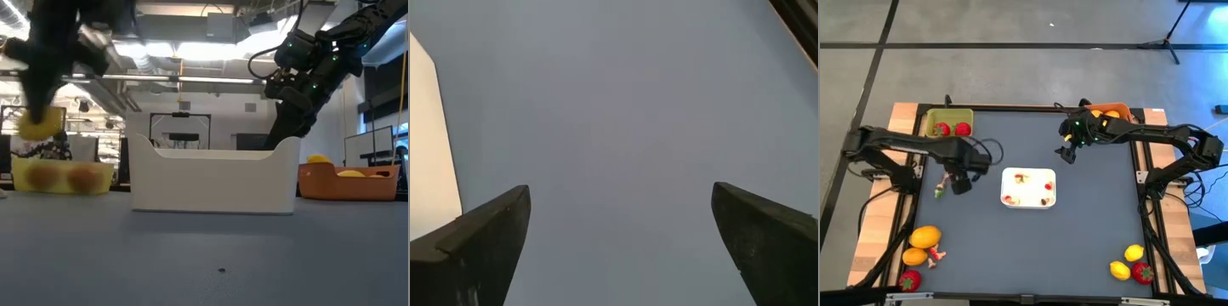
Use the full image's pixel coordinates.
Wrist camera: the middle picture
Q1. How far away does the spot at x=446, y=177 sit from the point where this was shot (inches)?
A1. 7.3in

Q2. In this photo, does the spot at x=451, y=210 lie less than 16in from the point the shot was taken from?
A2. Yes

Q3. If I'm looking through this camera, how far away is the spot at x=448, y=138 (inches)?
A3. 8.5in

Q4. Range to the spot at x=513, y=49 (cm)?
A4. 24.4cm

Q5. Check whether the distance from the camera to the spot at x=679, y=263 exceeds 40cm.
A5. No

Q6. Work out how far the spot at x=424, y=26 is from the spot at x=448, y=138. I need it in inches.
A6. 4.9in

